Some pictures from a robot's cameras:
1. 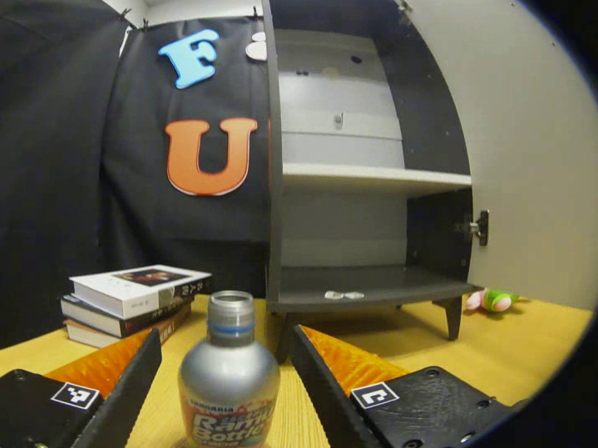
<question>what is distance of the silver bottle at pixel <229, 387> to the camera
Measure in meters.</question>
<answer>0.11 metres</answer>
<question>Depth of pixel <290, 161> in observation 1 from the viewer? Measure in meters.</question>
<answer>0.60 metres</answer>
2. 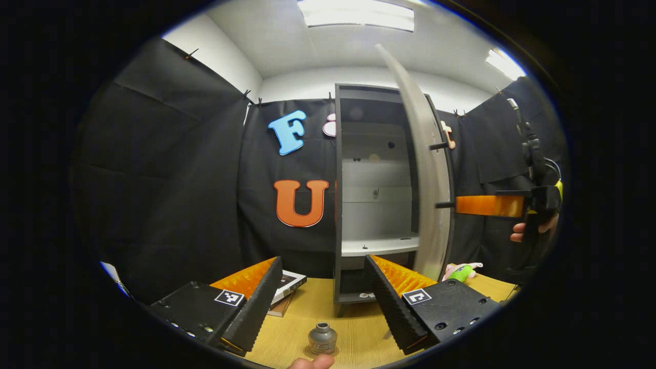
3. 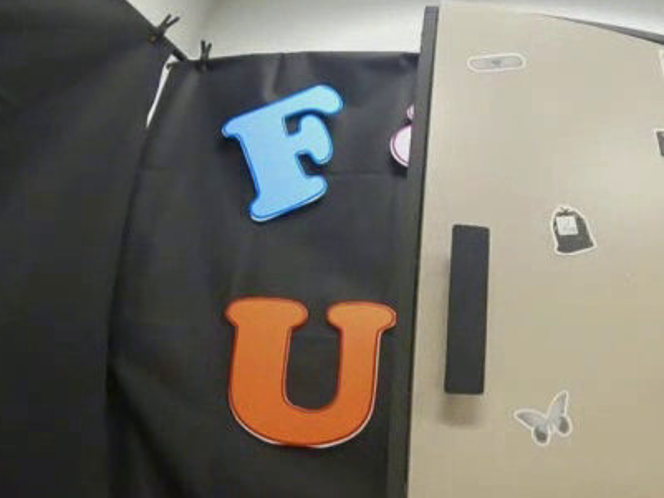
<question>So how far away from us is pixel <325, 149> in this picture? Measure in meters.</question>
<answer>1.13 metres</answer>
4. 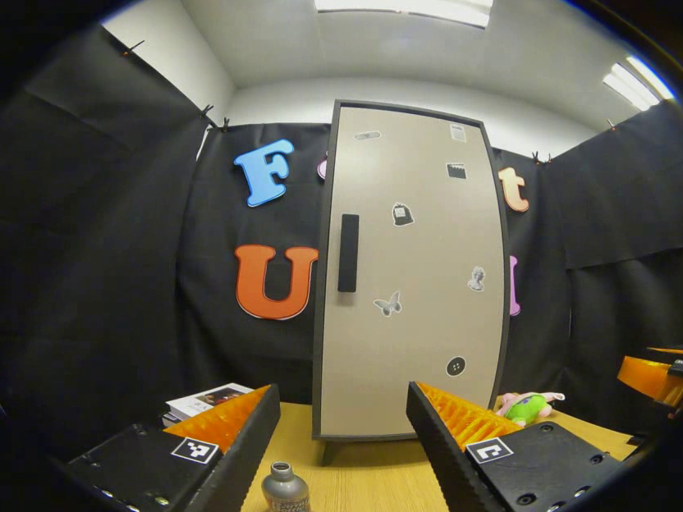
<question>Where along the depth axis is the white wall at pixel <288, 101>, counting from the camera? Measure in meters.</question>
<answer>1.67 metres</answer>
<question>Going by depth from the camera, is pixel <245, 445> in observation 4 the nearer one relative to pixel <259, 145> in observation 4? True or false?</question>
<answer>true</answer>
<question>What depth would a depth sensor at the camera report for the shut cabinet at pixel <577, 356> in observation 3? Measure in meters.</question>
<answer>0.38 metres</answer>
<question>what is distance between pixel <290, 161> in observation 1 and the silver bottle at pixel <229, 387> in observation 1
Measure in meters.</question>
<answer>0.55 metres</answer>
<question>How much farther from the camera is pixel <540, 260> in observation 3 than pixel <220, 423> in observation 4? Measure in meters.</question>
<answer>0.32 metres</answer>
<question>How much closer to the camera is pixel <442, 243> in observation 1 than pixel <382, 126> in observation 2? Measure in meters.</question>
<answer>0.26 metres</answer>
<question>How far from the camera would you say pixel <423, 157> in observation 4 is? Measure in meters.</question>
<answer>0.51 metres</answer>
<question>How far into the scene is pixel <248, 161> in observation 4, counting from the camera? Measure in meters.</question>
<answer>1.05 metres</answer>
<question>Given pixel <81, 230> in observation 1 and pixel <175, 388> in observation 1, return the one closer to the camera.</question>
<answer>pixel <175, 388> in observation 1</answer>
